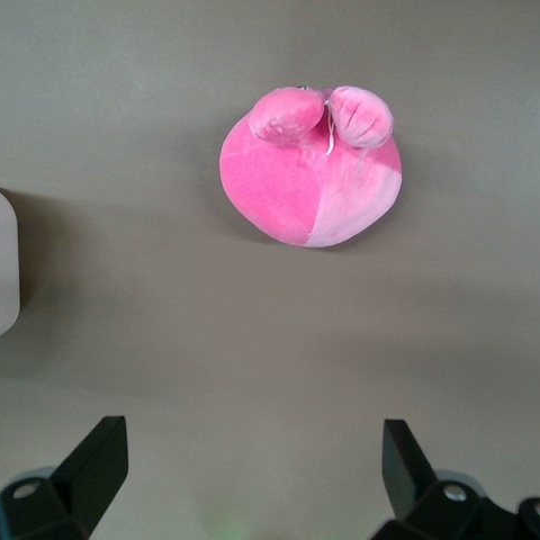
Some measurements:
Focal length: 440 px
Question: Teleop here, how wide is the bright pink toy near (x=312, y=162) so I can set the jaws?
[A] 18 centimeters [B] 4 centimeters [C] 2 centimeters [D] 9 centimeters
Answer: [A]

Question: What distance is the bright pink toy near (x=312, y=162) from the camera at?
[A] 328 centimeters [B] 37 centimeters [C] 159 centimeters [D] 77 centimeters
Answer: [B]

